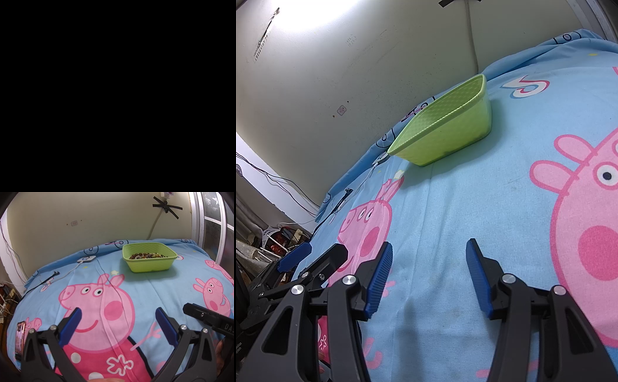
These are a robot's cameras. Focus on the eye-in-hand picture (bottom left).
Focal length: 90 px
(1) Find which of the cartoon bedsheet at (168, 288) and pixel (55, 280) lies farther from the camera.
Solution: pixel (55, 280)
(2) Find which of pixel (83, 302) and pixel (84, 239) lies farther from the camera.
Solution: pixel (84, 239)
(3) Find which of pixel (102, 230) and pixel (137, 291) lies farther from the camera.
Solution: pixel (102, 230)
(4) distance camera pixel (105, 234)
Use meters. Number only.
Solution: 0.40
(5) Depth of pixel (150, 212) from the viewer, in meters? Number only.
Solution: 0.34
